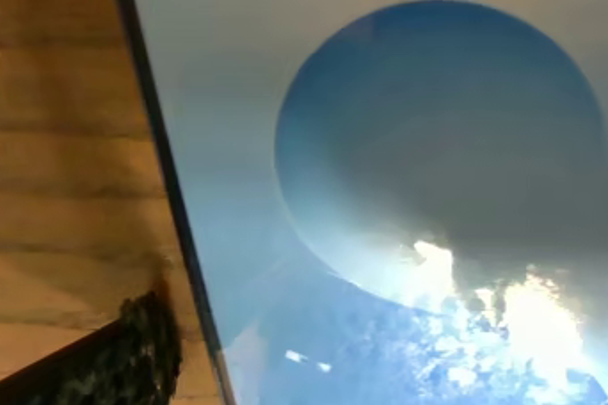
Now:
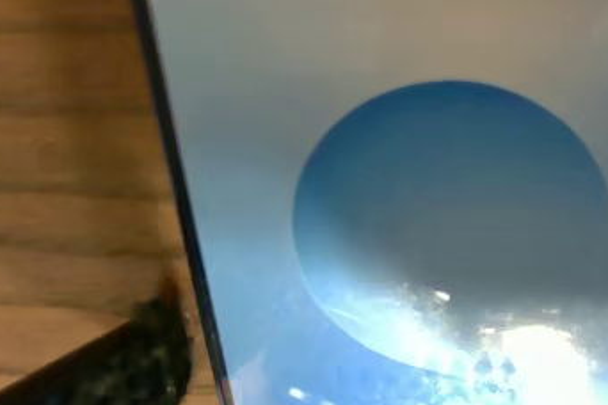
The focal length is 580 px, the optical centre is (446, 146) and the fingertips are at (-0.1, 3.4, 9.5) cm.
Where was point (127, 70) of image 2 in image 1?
out of view
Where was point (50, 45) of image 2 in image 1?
out of view
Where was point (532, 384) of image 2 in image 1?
[526, 323]
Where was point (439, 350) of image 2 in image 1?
[429, 289]
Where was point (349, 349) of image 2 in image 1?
[339, 293]
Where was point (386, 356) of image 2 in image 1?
[375, 295]
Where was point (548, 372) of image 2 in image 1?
[542, 310]
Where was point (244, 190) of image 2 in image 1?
[223, 126]
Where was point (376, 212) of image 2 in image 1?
[361, 142]
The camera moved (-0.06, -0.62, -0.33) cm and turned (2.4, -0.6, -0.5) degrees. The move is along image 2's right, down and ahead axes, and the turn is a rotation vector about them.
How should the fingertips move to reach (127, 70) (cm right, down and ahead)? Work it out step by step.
Same point in image 1: out of view, so can't triangulate
Estimated depth ~ 7.8 cm
Right of the camera = (x - centre x) * depth / focal length = (127 - 446) * 7.8 / 580 = -4.3 cm
Down from the camera = (y - centre y) * depth / focal length = (70 - 146) * 7.8 / 580 = -1.0 cm
From the fingertips = (right, down, depth) - fingertips = (-4.3, -1.0, 7.8) - (-0.1, 3.4, 9.5) = (-4.2, -4.4, -1.7) cm
Between the fingers? no
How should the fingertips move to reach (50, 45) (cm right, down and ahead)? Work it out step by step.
Same point in image 1: out of view, so can't triangulate
Estimated depth ~ 7.7 cm
Right of the camera = (x - centre x) * depth / focal length = (50 - 446) * 7.7 / 580 = -5.3 cm
Down from the camera = (y - centre y) * depth / focal length = (45 - 146) * 7.7 / 580 = -1.3 cm
From the fingertips = (right, down, depth) - fingertips = (-5.3, -1.3, 7.7) - (-0.1, 3.4, 9.5) = (-5.2, -4.7, -1.8) cm
Between the fingers? no
